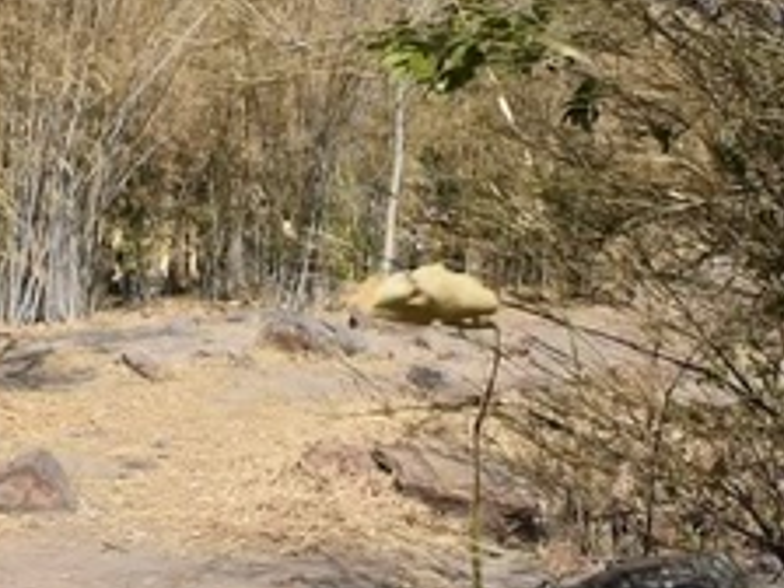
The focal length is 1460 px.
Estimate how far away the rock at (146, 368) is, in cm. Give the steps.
Edge pixels: (119, 354), (168, 378)
Physical span: about 38.9 cm
Span in pixels = sqrt((168 - 119)^2 + (378 - 354)^2) = 55 px
Depth = focal length * physical span / span in pixels = 1460 * 38.9 / 55 = 1032.6 cm
